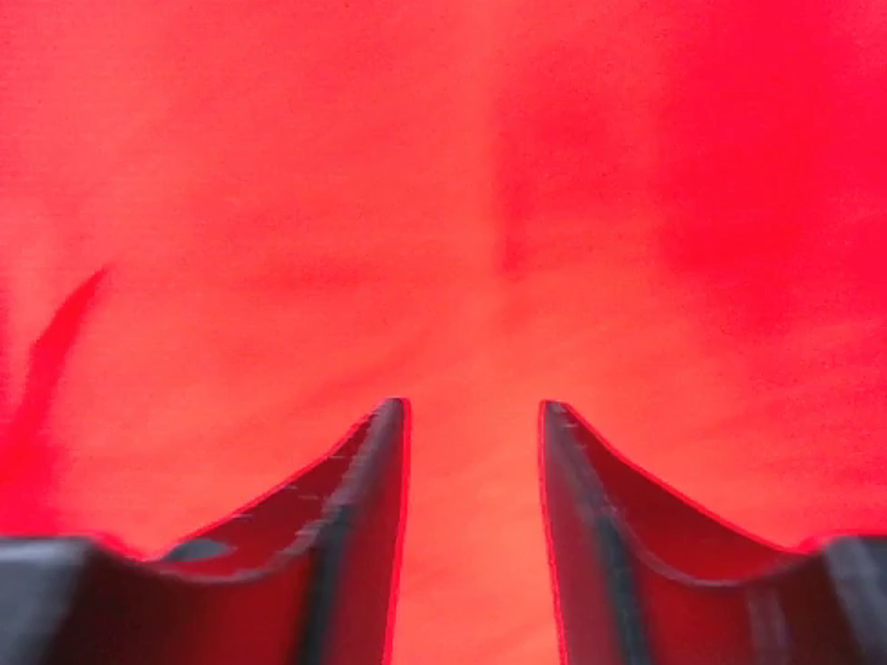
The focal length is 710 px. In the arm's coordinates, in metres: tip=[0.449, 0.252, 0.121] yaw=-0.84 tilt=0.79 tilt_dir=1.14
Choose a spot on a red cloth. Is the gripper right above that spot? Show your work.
Red cloth: pixel (677, 158)
Going straight down, the gripper lands at: (591, 336)
Gap right in the picture ≈ 0.027 m
Gap up in the picture ≈ 0.059 m
Picture right, in the arm's axes = (cos(yaw), sin(yaw)) = (cos(-0.84), sin(-0.84)) = (0.667, -0.745)
Picture up, in the arm's axes = (-sin(yaw), cos(yaw)) = (0.745, 0.667)
Move = gap right × picture right + gap up × picture up = 0.027 × (0.667, -0.745) + 0.059 × (0.745, 0.667) = (0.062, 0.019) m
New position = tip + move = (0.449, 0.252) + (0.062, 0.019) = (0.511, 0.271) m
Length of the move = √(0.062² + 0.019²) = 0.065 m
Lined up (within 0.02 m)? 0.065 ≥ 0.02, so no
